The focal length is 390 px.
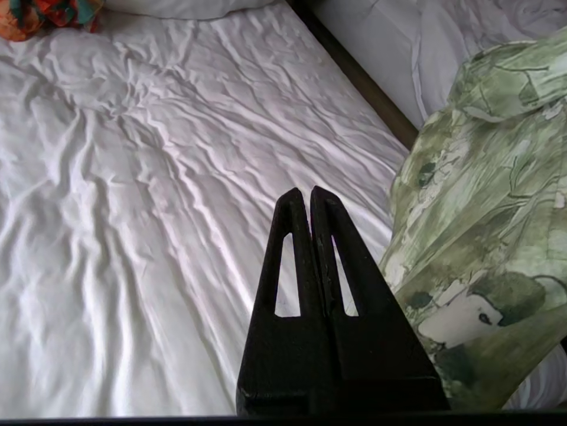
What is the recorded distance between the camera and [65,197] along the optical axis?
51.0 centimetres

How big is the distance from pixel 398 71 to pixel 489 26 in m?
0.39

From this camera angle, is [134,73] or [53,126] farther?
[134,73]

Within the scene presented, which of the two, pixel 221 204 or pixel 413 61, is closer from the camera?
pixel 221 204

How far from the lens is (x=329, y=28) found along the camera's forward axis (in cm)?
181.6

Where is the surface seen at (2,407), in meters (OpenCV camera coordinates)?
(-0.267, 0.185, 0.347)

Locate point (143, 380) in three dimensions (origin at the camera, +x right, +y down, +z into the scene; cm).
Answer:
(-15.4, 18.2, 40.6)

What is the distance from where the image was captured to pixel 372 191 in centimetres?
74.4

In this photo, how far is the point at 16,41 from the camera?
662 millimetres

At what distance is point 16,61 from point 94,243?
0.40 m

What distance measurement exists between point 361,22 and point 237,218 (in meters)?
1.39

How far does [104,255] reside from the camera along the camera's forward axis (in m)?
0.48

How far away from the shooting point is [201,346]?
451 mm

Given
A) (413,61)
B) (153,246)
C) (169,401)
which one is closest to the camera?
(169,401)

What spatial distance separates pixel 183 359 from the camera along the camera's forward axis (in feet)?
1.42

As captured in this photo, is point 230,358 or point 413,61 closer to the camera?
point 230,358

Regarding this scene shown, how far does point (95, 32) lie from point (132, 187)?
41.8 cm

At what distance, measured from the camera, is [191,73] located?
789 millimetres

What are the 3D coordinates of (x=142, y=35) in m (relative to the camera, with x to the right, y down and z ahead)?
(-0.307, -0.381, 0.811)

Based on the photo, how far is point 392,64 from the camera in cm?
154.3

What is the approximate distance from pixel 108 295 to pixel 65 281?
2.04 inches

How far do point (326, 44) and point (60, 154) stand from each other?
1.60 m

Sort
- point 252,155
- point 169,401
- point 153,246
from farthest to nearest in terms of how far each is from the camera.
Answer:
point 252,155, point 153,246, point 169,401
